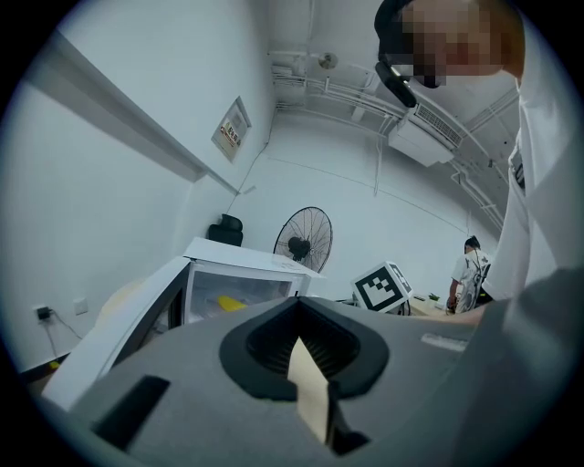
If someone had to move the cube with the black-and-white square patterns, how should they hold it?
By its edges, without covering or scuffing the patterns.
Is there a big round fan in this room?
Yes, near the back wall.
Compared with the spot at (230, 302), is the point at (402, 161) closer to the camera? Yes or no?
No.
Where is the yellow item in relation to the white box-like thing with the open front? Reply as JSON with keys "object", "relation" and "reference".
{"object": "yellow item", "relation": "in", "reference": "white box-like thing with the open front"}
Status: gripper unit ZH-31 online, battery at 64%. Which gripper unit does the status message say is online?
ZH-31
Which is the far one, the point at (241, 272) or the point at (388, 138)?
point at (388, 138)
